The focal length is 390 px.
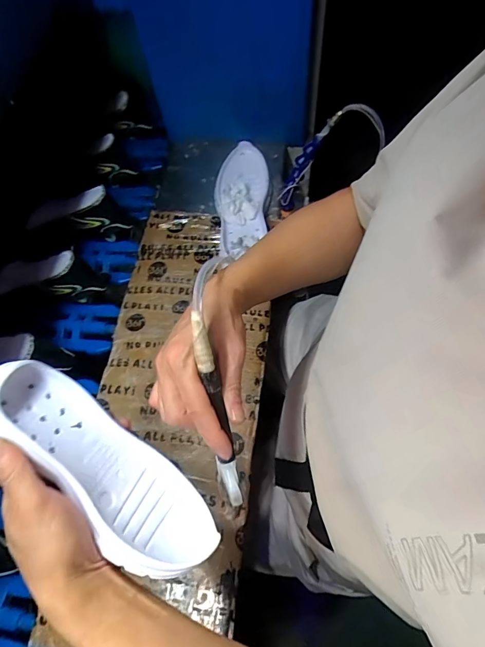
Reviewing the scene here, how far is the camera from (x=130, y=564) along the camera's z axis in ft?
0.998

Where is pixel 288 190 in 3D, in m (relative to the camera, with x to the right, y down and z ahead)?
(0.079, -0.228, 0.674)

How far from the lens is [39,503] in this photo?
28.5 cm

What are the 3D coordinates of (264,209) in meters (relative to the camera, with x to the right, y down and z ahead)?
(0.041, -0.209, 0.724)

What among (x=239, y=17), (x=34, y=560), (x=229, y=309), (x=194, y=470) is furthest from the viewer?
(x=194, y=470)

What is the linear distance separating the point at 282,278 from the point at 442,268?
0.223 metres

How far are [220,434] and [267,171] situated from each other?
0.570 metres

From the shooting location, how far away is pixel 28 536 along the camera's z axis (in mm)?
276

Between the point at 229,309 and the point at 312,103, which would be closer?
the point at 229,309

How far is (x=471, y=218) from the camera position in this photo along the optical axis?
0.704ft

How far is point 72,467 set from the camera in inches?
13.01

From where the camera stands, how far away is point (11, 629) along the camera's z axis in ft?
1.687

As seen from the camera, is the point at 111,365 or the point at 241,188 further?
the point at 241,188

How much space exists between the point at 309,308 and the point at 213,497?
1.203 ft

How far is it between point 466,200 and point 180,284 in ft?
1.682

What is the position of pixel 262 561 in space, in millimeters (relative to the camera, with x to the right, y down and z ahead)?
(31, 368, 610)

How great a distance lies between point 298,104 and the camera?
27.89 inches

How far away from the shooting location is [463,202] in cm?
21.6

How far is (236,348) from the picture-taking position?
1.112ft

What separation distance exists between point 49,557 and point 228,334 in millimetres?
207

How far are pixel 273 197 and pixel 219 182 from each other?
0.339ft

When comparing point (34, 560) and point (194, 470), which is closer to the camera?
point (34, 560)

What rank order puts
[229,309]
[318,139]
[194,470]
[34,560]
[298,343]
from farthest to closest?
[298,343] > [318,139] > [194,470] > [229,309] > [34,560]
